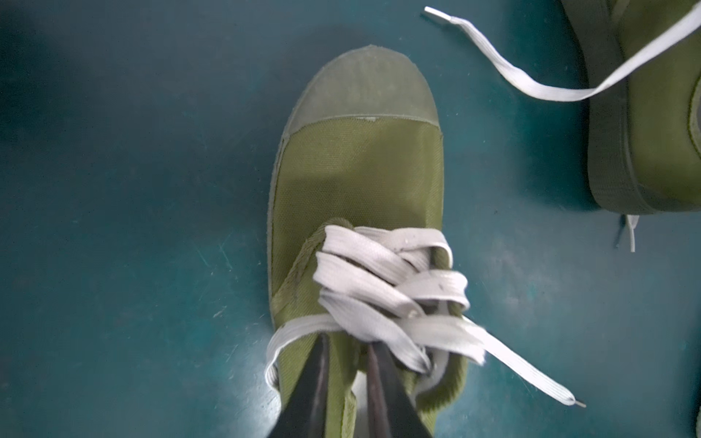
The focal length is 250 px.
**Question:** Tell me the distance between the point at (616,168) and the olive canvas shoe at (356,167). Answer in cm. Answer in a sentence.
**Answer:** I get 19.6 cm.

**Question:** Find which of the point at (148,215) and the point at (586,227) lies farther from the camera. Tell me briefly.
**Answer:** The point at (586,227), by depth.

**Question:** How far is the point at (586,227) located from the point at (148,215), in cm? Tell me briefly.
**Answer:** Estimated: 33.0 cm.

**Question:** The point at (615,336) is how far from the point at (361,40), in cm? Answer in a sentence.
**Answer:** My estimate is 32.9 cm.

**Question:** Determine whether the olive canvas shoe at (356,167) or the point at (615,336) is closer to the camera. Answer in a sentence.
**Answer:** The closer one is the olive canvas shoe at (356,167).

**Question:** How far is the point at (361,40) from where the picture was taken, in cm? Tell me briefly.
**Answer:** Around 16.0 cm.

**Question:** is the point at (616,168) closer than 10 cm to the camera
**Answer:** no

